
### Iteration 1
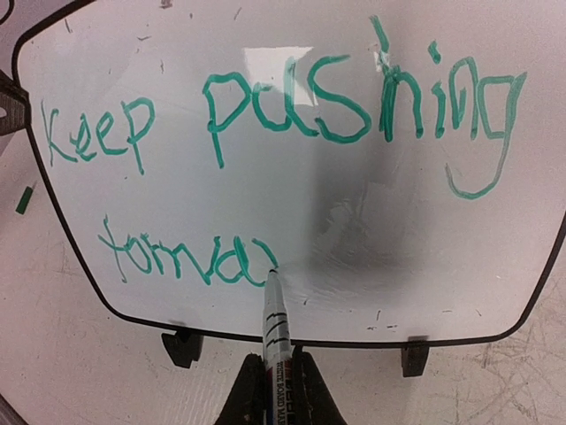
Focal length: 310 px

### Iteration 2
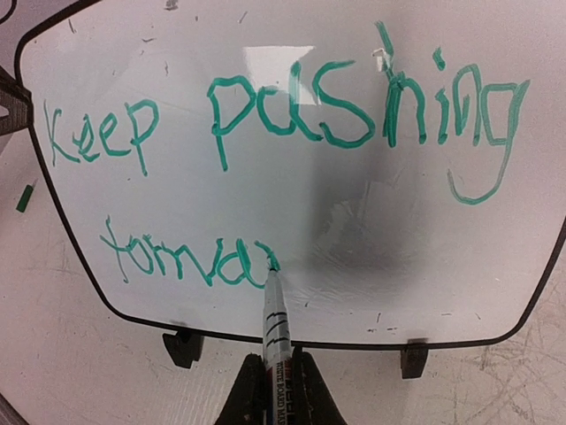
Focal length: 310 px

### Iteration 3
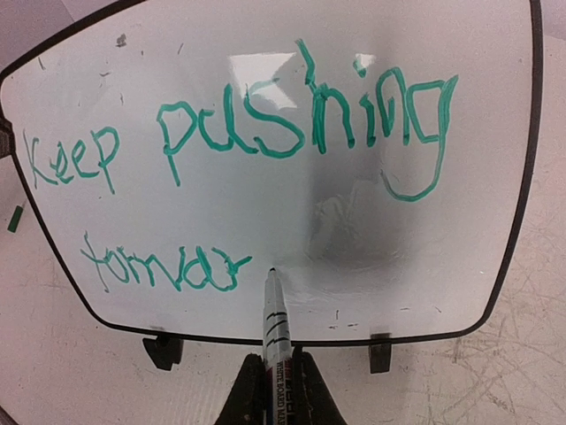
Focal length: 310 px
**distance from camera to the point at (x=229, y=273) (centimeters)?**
16.4 centimeters.

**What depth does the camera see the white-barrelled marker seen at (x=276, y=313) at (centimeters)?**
11.2 centimeters.

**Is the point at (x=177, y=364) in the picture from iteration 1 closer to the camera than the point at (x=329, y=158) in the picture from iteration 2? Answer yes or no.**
No.

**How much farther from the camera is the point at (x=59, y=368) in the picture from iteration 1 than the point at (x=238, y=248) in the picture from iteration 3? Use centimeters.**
6.6 centimeters.

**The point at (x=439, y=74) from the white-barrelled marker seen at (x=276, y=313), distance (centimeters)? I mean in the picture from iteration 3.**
11.3 centimeters.

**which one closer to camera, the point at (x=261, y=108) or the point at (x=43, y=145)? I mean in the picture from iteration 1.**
The point at (x=261, y=108).

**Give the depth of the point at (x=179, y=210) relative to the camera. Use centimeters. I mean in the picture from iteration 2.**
14.4 centimeters.

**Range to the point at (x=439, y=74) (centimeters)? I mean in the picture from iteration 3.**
9.9 centimeters.

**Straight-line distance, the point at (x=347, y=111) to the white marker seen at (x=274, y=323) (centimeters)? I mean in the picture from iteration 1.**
8.2 centimeters.

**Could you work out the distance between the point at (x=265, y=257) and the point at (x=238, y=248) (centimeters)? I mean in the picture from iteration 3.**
1.4 centimeters.

